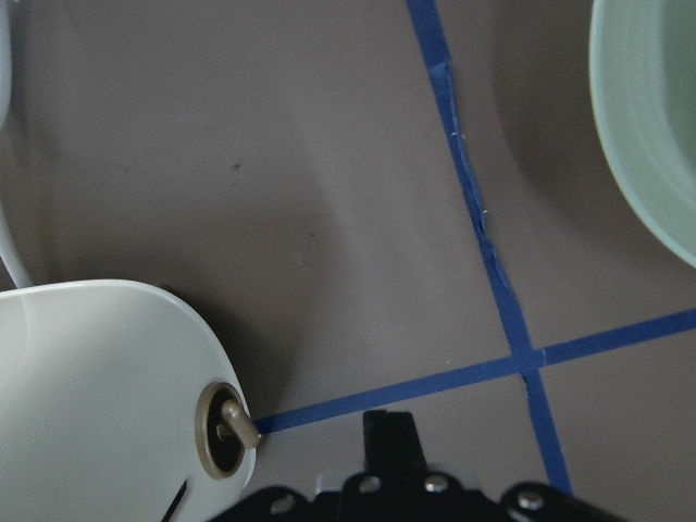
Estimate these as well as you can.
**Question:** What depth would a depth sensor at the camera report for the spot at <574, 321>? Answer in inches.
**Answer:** 8.8

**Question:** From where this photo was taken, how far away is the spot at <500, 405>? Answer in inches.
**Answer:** 9.6

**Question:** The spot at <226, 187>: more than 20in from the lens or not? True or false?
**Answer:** false

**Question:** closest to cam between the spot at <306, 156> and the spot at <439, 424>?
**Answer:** spot at <306, 156>

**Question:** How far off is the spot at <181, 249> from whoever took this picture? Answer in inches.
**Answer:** 9.3

